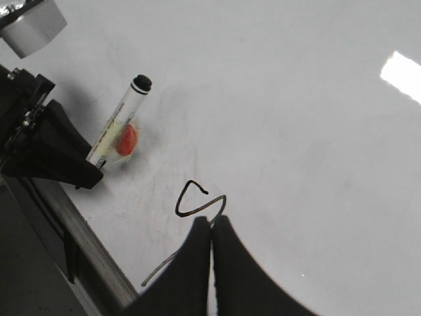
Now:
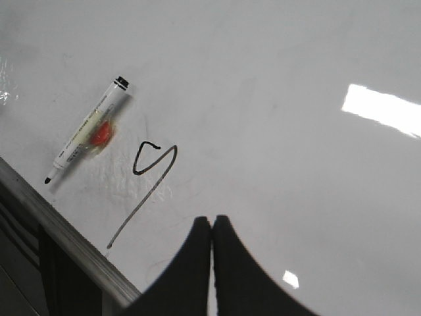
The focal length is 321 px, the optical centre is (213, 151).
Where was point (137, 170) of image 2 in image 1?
[179, 210]
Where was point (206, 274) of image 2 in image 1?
on the gripper
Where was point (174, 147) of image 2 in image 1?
[223, 197]
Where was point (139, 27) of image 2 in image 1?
[199, 34]
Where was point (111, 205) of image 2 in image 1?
[149, 241]
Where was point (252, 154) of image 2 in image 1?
[311, 233]
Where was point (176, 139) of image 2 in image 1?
[226, 188]
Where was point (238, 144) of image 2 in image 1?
[296, 216]
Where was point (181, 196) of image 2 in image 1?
hidden
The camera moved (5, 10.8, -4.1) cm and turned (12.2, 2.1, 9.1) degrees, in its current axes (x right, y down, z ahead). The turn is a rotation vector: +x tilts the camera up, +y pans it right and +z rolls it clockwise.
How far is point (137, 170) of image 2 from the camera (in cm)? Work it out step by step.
In image 1: (179, 210)
Lens distortion: small
Corrected for the turn = (179, 210) rotated by (-12.2, -2.1, -9.1) degrees = (181, 291)
Disparity in y = 291 − 170 = 121 px
Pixels from centre = 291 − 151 = 140 px
Depth = (focal length × move down − pixels from centre × move ahead) / disparity = (321 × 10.8 − 140 × (-4.1)) / 121 = (3466.8 − (-574)) / 121 = 4040.8 / 121 = 33.4 cm
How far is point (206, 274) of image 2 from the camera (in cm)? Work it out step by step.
In image 1: it moves with the camera, so can't triangulate
Depth ≈ 7.8 cm
